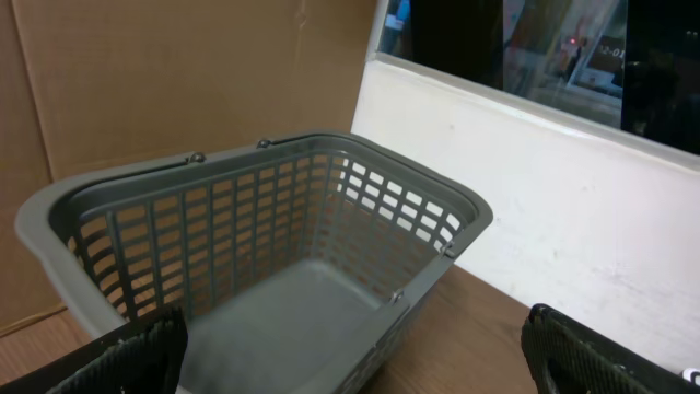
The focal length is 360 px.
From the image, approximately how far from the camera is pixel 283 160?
0.523m

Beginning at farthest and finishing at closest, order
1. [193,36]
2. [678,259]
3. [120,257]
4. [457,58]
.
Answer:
[457,58]
[678,259]
[193,36]
[120,257]

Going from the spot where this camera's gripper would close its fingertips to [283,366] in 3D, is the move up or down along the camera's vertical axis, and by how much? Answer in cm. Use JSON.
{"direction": "down", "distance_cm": 19.7}

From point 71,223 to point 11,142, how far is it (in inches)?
6.38

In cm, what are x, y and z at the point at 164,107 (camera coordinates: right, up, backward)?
(-26.2, 12.5, -49.1)

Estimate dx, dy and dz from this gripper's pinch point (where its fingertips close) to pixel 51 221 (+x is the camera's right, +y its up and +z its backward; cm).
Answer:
(-23.7, 1.5, -18.3)

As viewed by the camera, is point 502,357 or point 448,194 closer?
point 448,194

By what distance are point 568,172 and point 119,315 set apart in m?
0.681

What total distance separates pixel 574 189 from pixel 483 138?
0.187 m

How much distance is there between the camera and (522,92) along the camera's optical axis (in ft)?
2.196

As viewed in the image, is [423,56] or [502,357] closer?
[502,357]

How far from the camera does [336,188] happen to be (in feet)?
2.000

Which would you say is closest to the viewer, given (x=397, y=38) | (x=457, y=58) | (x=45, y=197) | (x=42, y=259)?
(x=42, y=259)

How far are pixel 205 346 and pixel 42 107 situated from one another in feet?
1.132

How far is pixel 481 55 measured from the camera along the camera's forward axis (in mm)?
695

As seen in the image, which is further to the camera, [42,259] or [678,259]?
[678,259]

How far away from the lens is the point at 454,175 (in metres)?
0.763

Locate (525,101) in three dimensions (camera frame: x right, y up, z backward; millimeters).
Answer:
(322, 180, -660)

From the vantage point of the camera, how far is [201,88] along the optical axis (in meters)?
0.524

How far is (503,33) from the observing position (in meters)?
0.662

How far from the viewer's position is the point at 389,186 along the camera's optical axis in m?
0.572

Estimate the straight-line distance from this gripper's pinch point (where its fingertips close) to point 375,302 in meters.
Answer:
0.535

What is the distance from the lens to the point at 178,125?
518 millimetres

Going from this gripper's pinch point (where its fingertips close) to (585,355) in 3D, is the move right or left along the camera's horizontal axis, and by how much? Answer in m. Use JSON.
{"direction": "right", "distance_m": 0.047}

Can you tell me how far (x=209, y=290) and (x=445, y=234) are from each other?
34.6 centimetres

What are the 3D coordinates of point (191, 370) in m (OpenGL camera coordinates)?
(-0.206, -0.220, -0.449)

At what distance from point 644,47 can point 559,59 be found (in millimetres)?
117
